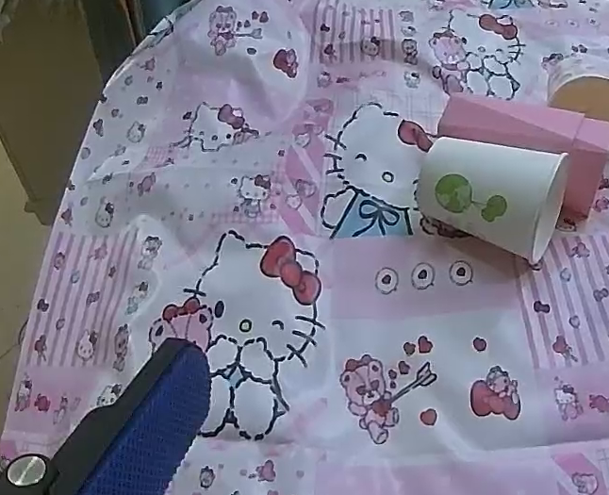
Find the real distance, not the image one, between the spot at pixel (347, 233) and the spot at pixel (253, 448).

15.8 cm

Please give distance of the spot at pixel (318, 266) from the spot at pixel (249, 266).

4.3 cm

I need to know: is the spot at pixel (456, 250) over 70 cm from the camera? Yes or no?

no

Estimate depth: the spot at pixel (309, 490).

25.9 cm

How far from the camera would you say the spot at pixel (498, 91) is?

47.9 cm

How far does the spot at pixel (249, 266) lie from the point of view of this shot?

35.1 cm

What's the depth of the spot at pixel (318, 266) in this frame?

36.1 cm

